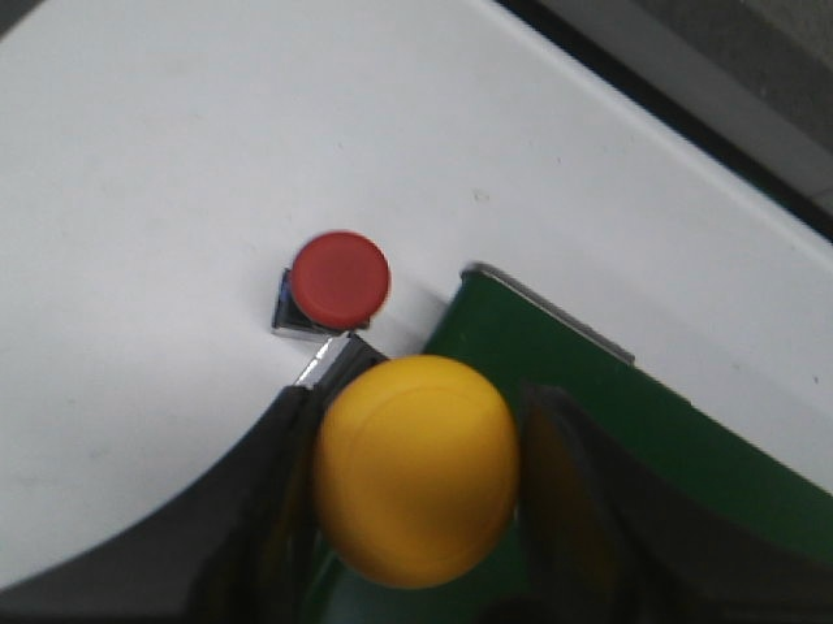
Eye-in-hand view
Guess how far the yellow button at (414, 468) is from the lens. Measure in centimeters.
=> About 10.4 cm
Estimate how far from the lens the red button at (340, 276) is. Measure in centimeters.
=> About 23.8 cm
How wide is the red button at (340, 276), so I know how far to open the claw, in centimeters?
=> About 3.6 cm
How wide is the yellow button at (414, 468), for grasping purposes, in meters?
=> About 0.035 m
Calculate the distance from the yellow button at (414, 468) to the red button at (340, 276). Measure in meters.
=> About 0.141 m
